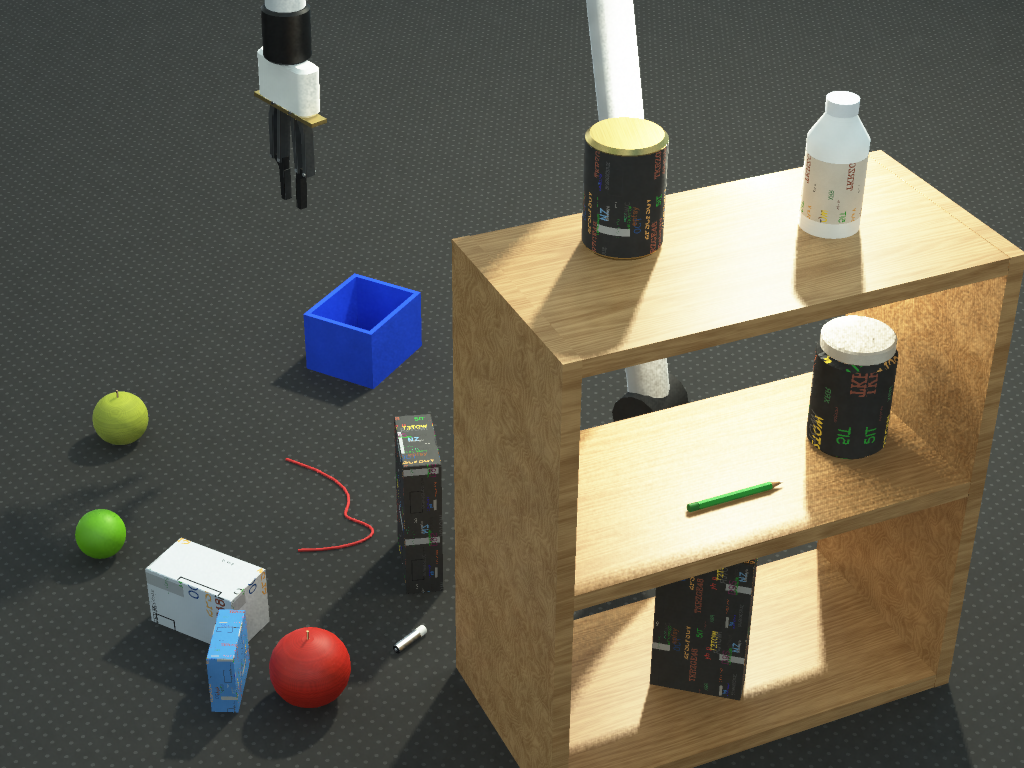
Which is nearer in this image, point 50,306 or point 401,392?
point 401,392

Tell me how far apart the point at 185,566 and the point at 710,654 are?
57.0 cm

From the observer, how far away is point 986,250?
168.0 cm

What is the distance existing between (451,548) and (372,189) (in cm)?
92.0

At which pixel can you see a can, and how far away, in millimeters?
(624, 188), 1614 millimeters

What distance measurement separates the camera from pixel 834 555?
208.4cm

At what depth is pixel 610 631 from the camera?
1994 millimetres

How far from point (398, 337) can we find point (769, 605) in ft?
2.205

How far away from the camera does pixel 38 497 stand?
7.276 feet

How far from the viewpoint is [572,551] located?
1.624m

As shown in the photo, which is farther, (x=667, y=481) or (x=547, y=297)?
(x=667, y=481)

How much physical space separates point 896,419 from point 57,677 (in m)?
0.917

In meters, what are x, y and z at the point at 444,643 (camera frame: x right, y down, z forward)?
(-0.073, 0.281, 2.003)

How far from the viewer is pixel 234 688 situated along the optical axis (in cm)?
189.1

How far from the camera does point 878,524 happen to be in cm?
198.1

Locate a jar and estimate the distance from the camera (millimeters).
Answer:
(852, 387), 1783 millimeters

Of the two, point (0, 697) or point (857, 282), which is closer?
point (857, 282)

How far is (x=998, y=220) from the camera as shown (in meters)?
2.833

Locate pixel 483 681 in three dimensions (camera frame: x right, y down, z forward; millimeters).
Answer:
(-29, 305, 1894)
